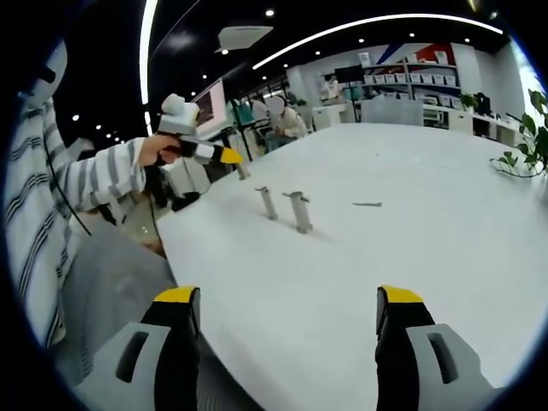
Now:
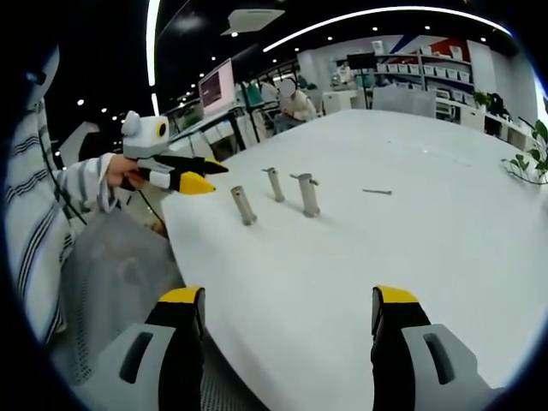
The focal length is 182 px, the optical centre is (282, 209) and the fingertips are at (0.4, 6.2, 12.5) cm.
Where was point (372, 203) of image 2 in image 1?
[362, 216]
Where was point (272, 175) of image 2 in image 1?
[265, 194]
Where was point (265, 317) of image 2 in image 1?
[263, 326]
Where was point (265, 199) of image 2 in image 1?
[259, 218]
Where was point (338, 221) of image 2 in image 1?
[330, 235]
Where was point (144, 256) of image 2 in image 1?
[141, 274]
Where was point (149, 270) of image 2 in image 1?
[147, 287]
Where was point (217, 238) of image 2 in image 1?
[213, 255]
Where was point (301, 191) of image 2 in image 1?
[293, 208]
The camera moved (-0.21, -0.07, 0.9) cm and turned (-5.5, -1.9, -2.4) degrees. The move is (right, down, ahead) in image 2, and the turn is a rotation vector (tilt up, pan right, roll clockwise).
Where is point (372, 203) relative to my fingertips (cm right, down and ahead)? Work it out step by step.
Same point in image 1: (362, 216)
Lens distortion: small
Corrected for the turn = (362, 216) rotated by (5.5, 1.9, 2.4) degrees = (369, 202)
Disparity in x = 369 - 372 = -3 px, too small to triangulate
Depth: about 26.0 cm
Right of the camera: about 13.9 cm
Down from the camera: about -0.9 cm
From the fingertips = (right, down, depth) - fingertips = (13.9, -0.9, 26.0) - (0.4, 6.2, 12.5) = (13.5, -7.1, 13.5) cm
Between the fingers? no
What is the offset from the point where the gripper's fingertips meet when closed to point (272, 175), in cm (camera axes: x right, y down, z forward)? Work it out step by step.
Same point in image 1: (265, 194)
Lens distortion: small
Corrected for the turn = (265, 194) rotated by (5.5, 1.9, 2.4) degrees = (272, 176)
Disparity in y = 176 - 175 = 1 px, too small to triangulate
Depth: about 29.8 cm
Right of the camera = (x - centre x) * depth / focal length = (272 - 282) * 29.8 / 182 = -1.6 cm
Down from the camera = (y - centre y) * depth / focal length = (175 - 209) * 29.8 / 182 = -5.6 cm
From the fingertips = (right, down, depth) - fingertips = (-1.6, -5.6, 29.8) - (0.4, 6.2, 12.5) = (-2.0, -11.8, 17.3) cm
Between the fingers? no
